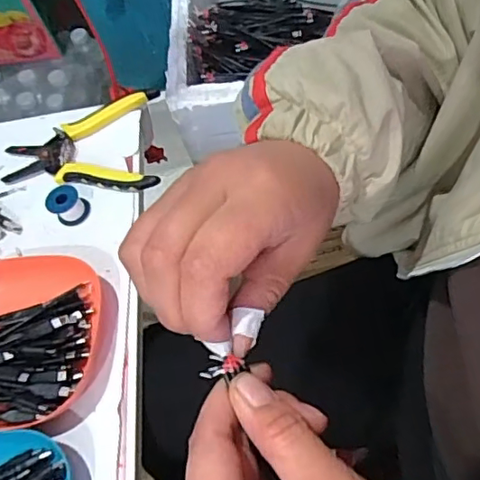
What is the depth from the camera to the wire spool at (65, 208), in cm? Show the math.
Edge pixels: (51, 189), (85, 220)
Physical size across the view: about 4.2 cm
Size in pixels = sqrt((85 - 51)^2 + (220 - 189)^2) = 46 px
Focal length: about 550 px
Distance from the camera = focal length * physical size / size in pixels = 550 * 4.2 / 46 = 50.2 cm
